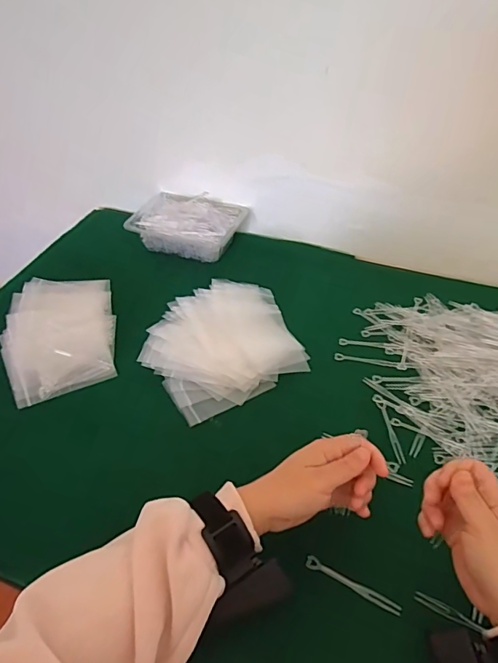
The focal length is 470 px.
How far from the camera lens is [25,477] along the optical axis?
52.8 cm

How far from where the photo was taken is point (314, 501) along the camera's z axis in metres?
0.41

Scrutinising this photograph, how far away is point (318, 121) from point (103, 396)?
2.223 ft

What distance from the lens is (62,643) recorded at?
33.0 centimetres

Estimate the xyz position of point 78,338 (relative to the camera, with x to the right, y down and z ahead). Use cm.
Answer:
(-22.3, 0.9, 61.9)

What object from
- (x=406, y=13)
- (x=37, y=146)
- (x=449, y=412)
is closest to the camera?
(x=449, y=412)

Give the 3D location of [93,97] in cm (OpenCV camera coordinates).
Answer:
(-35.2, -52.9, 107.8)

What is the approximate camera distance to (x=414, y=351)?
2.023 ft

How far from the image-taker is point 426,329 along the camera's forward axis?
63.7cm

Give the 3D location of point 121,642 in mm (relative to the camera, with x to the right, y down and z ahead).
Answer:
(-93, 228, 343)

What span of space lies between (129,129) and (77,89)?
144 mm

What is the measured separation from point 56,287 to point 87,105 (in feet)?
1.96

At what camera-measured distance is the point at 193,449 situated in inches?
20.95

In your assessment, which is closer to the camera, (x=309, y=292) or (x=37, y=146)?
(x=309, y=292)

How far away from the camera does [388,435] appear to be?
534 mm

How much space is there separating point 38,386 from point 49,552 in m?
0.19

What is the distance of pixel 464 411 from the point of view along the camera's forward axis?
55.0cm

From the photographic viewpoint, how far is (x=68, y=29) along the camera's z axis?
944 millimetres

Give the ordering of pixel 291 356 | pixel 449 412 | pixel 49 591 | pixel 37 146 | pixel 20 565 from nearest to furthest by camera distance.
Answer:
pixel 49 591
pixel 20 565
pixel 449 412
pixel 291 356
pixel 37 146

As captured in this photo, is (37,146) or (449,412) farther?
(37,146)

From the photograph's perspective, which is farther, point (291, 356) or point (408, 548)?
point (291, 356)

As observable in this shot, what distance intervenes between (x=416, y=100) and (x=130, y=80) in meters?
0.63

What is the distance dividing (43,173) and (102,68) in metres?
0.27
